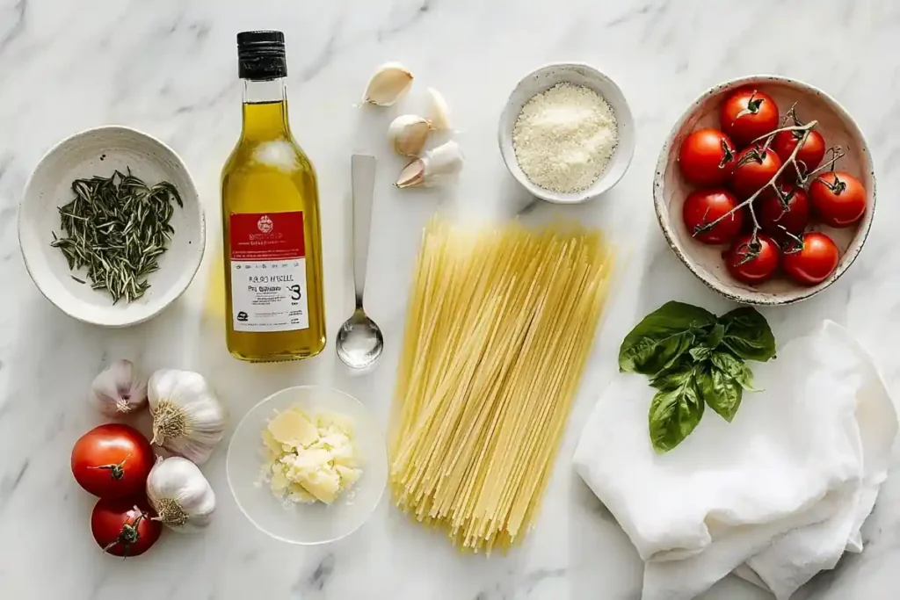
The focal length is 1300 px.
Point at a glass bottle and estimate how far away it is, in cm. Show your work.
Pixel: (270, 220)
Edges: (259, 32), (278, 358)
Apparent size = √((278 - 259)² + (358 - 32)²) = 327 px
Physical size ≈ 24.4 cm
Depth = focal length × physical size / apparent size = 1300 × 24.4 / 327 = 97.0 cm
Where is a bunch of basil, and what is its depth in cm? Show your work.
Pixel: (695, 364)
Edges: (649, 405), (758, 313)
Apparent size = √((758 - 649)² + (405 - 313)²) = 143 px
Physical size ≈ 11.1 cm
Depth = focal length × physical size / apparent size = 1300 × 11.1 / 143 = 100.9 cm
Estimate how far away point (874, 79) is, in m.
1.046
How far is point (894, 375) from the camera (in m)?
1.047
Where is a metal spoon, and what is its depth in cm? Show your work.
Pixel: (360, 325)
Edges: (359, 368), (362, 155)
Apparent size = √((362 - 359)² + (368 - 155)²) = 213 px
Physical size ≈ 16.8 cm
Depth = focal length × physical size / apparent size = 1300 × 16.8 / 213 = 102.5 cm
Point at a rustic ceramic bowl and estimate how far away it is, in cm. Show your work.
Pixel: (680, 187)
Edges: (691, 271), (835, 101)
Apparent size = √((835 - 691)² + (271 - 101)²) = 223 px
Physical size ≈ 17.2 cm
Depth = focal length × physical size / apparent size = 1300 × 17.2 / 223 = 100.3 cm
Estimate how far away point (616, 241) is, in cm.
104.1
